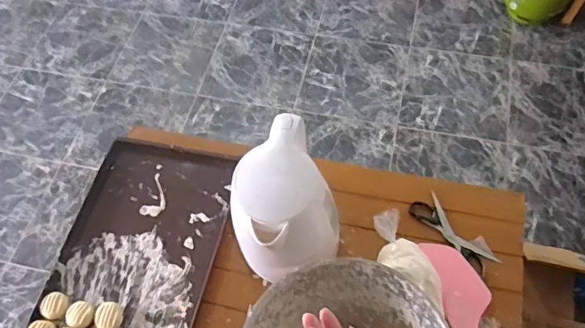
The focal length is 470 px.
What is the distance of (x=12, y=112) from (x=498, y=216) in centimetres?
185.2

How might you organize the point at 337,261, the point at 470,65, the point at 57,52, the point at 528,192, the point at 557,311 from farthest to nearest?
the point at 57,52
the point at 470,65
the point at 528,192
the point at 557,311
the point at 337,261

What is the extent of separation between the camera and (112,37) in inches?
80.31

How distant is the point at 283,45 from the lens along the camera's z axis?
193.6cm

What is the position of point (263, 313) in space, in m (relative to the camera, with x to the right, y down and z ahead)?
(-0.037, 0.195, 0.607)

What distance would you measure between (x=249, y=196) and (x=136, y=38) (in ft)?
5.493

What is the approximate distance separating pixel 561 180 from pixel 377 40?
2.826 feet

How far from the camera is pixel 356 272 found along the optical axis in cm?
63.1

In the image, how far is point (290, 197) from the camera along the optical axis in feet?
1.795

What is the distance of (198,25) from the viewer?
200.7 centimetres

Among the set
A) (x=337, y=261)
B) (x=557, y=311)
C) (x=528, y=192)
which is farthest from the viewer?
(x=528, y=192)

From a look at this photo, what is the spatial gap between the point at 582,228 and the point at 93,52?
1.944m

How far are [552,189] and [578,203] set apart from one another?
3.41 inches

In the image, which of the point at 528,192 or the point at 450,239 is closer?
the point at 450,239

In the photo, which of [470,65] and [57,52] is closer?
[470,65]

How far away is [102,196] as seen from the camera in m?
0.797

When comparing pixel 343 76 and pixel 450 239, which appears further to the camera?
pixel 343 76

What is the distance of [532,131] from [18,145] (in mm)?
1918

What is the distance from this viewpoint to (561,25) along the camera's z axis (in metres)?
1.823

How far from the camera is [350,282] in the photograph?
64.3 cm

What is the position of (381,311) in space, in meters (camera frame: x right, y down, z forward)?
(0.125, 0.207, 0.650)

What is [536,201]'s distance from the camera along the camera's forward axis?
4.836 feet

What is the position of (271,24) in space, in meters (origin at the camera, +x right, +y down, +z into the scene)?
(-0.086, -0.586, 1.993)
